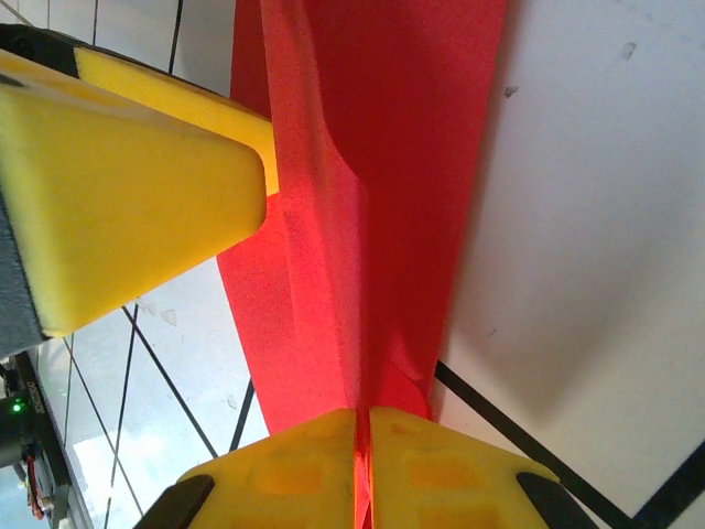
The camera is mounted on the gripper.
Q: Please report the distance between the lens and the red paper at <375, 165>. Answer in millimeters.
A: 96 millimeters
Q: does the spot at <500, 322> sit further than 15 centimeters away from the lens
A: Nope
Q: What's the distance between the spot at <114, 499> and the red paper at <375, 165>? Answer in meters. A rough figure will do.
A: 0.30 meters
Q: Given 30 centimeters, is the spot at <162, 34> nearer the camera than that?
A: Yep
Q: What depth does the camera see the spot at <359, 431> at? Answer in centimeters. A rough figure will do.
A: 9 centimeters
